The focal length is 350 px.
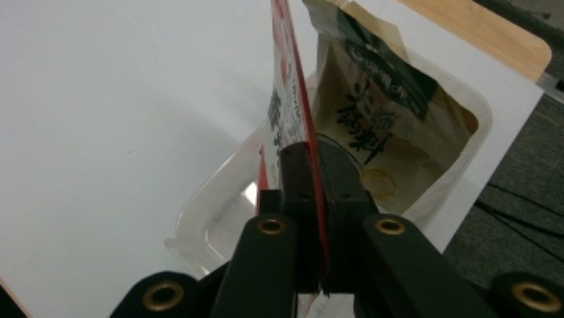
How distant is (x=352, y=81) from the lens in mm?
240

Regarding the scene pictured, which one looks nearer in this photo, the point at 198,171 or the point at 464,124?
the point at 464,124

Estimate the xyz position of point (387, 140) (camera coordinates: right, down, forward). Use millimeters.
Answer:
(74, -13, 242)

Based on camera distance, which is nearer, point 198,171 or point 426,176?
point 426,176

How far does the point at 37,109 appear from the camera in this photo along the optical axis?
1.147ft

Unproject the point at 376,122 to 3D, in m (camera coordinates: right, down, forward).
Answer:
(0.066, -0.026, 0.241)

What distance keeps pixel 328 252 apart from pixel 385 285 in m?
0.020

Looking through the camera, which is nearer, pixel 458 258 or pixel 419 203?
pixel 419 203

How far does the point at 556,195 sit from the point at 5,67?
1.297 m

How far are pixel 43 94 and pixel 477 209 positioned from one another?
3.445ft

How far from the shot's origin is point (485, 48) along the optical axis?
0.423 m

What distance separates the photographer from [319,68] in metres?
0.263

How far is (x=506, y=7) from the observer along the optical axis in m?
1.248

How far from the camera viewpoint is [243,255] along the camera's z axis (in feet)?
0.212

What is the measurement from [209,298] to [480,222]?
1089 mm

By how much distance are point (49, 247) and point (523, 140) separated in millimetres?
1237

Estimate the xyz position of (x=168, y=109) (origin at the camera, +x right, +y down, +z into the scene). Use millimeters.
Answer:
(-117, -51, 354)

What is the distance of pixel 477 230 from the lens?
0.967 m

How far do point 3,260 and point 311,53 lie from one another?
0.354 meters

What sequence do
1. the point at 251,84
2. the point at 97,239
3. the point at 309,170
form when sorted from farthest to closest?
the point at 251,84
the point at 97,239
the point at 309,170

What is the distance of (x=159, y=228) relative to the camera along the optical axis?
0.310 metres

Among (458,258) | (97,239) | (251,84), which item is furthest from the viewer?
(458,258)

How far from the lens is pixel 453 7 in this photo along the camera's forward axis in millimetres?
446
